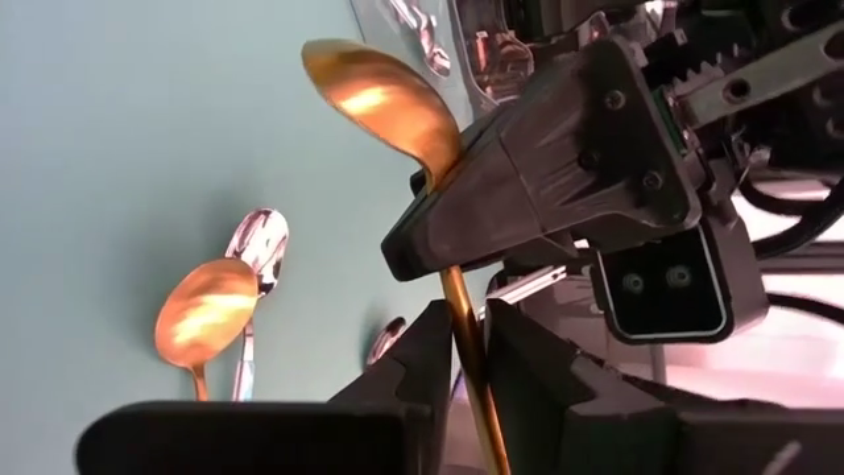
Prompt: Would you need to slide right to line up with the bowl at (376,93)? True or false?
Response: False

